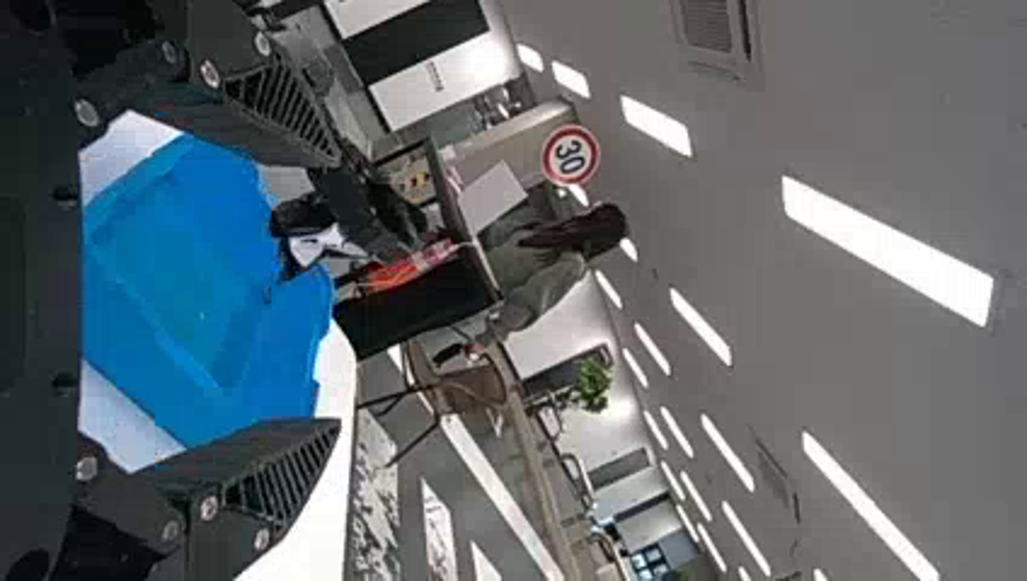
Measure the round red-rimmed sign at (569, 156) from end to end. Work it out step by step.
Physical span ≈ 41.6 cm
Edge pixels: (543, 156), (599, 156)
Span in the image = 599 − 543 = 56 px
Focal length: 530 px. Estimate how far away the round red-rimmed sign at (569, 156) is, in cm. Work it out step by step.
Distance = focal length × physical span / span in the image = 530 × 41.6 / 56 = 393.7 cm
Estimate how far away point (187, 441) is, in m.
0.406
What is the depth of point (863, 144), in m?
2.378
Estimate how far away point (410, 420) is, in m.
3.482
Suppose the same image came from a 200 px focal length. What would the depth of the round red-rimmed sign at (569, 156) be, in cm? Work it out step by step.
Distance = focal length × physical span / span in the image = 200 × 41.6 / 56 = 148.6 cm
